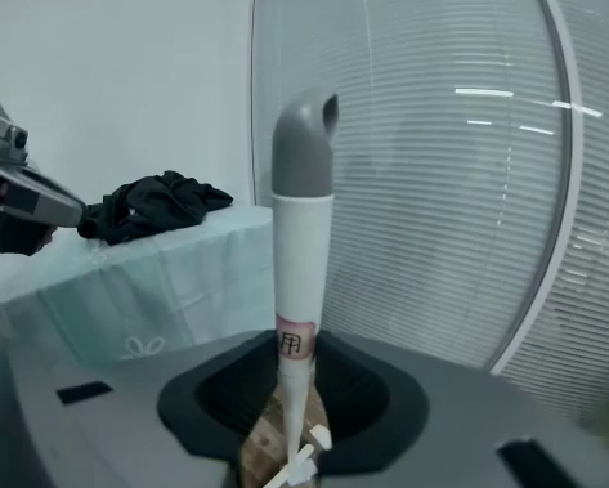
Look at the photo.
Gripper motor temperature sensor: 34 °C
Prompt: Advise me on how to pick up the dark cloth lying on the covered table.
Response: Pinch a raised fold and lift.

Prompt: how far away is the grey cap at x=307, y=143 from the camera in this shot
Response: 0.064 metres

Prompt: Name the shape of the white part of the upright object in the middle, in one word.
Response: Cylindrical

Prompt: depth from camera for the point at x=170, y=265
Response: 0.385 metres

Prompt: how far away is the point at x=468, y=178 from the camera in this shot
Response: 0.392 metres

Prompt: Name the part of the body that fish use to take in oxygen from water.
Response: Fish use their gills to take in oxygen from water.

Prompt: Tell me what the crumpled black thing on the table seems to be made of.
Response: It seems to be made of fabric.

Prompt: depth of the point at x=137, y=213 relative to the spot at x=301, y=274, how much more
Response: 0.347 metres

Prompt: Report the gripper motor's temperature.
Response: The gripper motor is at 34 °C.

